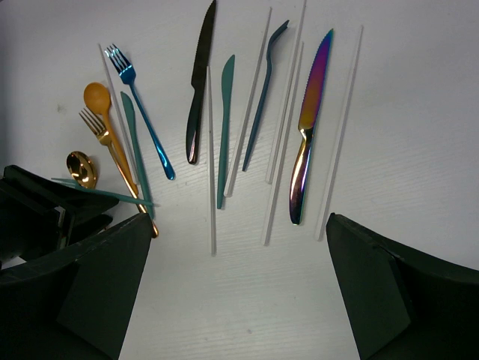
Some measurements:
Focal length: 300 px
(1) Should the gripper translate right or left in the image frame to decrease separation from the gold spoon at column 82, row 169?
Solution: Left.
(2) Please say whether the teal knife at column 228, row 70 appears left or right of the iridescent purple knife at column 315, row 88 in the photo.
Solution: Left.
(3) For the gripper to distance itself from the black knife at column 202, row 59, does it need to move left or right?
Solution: Right.
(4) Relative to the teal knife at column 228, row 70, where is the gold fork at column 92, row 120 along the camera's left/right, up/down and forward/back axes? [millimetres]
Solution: Left: 198 mm, down: 48 mm and forward: 63 mm.
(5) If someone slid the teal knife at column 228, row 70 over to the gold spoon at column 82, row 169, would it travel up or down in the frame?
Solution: Down.
